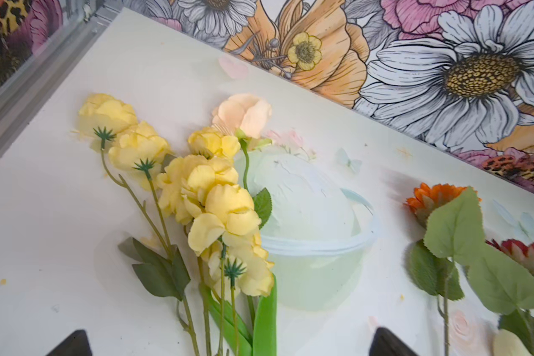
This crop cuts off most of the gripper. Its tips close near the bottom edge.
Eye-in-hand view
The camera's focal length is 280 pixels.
The lateral offset of the white bud at <511, 355> from the gripper fingertips is 12.3 inches to the right.
To point straight at the white bud at <511, 355>, the robot's hand shifts in its camera picture down.
Along where the gripper points, the separation between its tips and the white bud at <511, 355> is 5.6 inches.
